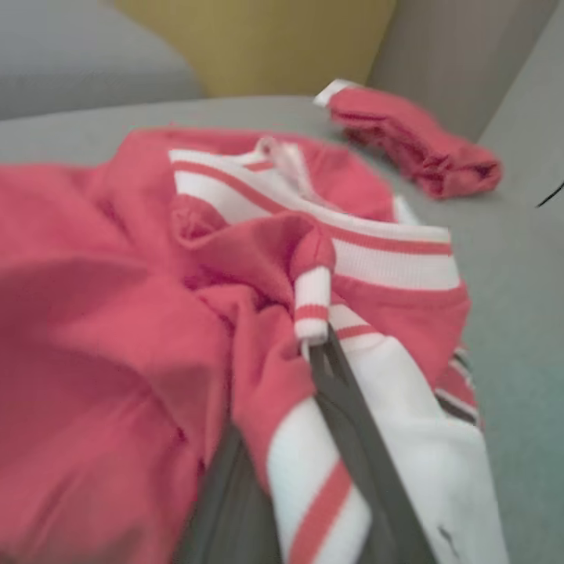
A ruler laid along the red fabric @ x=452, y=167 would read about 17.4 cm.
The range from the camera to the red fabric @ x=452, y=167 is 33.5 cm.
